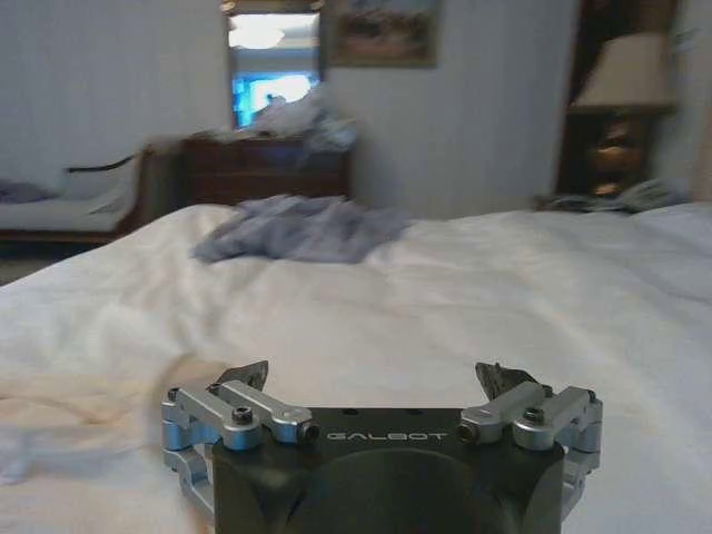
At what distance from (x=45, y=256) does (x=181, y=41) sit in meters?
1.93

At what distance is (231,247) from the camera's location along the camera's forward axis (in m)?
1.03

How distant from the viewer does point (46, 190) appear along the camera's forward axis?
3580 mm

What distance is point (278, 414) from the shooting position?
0.465 feet

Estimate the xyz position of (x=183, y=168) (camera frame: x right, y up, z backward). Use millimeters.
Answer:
(-1269, 777, -3310)

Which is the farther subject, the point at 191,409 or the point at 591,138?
the point at 591,138

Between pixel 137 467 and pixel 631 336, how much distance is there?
1.910ft

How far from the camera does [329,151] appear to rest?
295.3 centimetres

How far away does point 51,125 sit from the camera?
3494 millimetres

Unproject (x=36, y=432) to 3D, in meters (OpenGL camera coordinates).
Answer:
(-0.282, -0.145, -0.389)

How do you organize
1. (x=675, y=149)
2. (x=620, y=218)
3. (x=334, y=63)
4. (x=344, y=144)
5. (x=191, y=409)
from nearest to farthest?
(x=191, y=409)
(x=620, y=218)
(x=675, y=149)
(x=344, y=144)
(x=334, y=63)

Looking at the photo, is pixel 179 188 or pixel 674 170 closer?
pixel 674 170

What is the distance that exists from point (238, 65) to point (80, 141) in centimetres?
146.3

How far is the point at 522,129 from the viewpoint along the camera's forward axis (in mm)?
3333

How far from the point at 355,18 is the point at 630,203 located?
2.35 meters

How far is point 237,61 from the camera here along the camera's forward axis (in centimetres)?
325.9

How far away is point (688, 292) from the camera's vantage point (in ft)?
2.18

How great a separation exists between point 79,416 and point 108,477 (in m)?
0.10

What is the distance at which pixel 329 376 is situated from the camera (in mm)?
547

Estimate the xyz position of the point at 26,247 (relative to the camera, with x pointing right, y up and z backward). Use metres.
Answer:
(-2.652, 0.189, -3.545)

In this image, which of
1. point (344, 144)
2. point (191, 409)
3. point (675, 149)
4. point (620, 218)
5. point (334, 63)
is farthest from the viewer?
point (334, 63)

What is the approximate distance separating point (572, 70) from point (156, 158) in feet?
9.73

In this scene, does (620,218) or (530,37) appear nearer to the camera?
(620,218)
